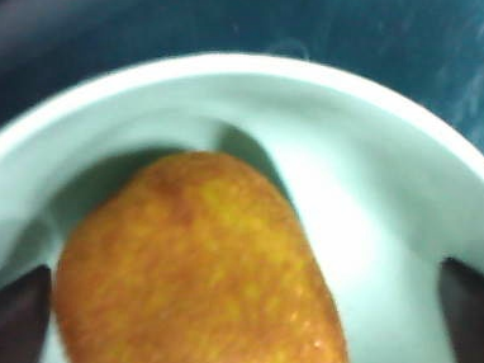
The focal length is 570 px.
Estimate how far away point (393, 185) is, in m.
0.14
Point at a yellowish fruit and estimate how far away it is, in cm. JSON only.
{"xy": [203, 297], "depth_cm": 11.1}
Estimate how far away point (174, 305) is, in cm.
11.1
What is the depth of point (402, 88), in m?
0.17
